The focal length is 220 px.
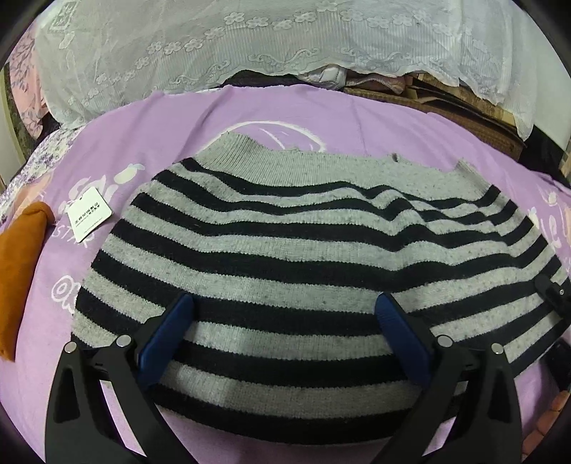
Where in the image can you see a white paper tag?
(89, 212)

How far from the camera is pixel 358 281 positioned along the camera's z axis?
0.377ft

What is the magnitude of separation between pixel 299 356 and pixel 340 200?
0.366ft

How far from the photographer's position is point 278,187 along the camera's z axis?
0.19m

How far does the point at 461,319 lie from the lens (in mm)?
89

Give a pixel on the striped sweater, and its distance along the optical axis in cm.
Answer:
(303, 257), 12.8 cm

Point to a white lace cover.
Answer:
[250, 46]

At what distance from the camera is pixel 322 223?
0.470 feet

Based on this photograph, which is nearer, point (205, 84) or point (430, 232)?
point (430, 232)

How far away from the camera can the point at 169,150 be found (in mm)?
246

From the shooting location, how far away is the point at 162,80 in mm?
434

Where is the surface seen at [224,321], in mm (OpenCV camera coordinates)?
(-30, 44, 102)

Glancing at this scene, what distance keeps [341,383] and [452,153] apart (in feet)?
1.04

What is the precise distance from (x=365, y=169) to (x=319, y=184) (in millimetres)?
67

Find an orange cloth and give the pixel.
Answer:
(21,268)

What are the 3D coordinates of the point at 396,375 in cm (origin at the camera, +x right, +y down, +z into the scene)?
(5.5, 6.9, 8.0)

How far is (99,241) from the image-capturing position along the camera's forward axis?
14.6 centimetres

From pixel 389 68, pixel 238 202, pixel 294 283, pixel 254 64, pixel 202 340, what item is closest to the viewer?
pixel 202 340

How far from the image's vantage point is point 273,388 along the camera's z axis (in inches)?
3.15

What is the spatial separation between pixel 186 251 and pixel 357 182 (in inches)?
6.13

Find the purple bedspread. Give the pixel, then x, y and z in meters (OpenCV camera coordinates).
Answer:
(321, 118), at (0.055, -0.169, 0.285)
